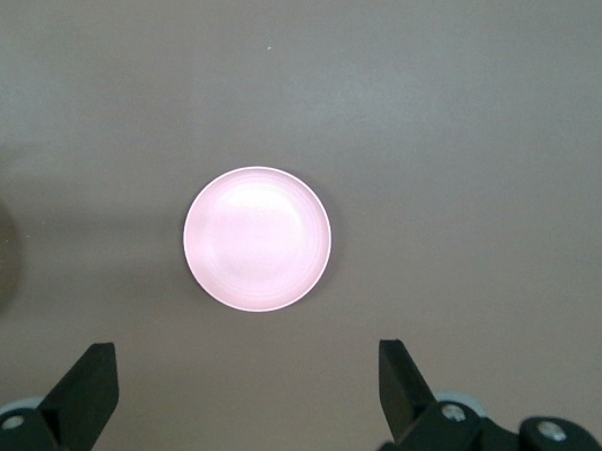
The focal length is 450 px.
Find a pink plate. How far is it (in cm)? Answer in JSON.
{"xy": [256, 232], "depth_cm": 61.0}
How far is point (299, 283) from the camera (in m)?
0.60
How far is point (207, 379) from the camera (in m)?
0.64
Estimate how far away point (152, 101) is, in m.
0.60
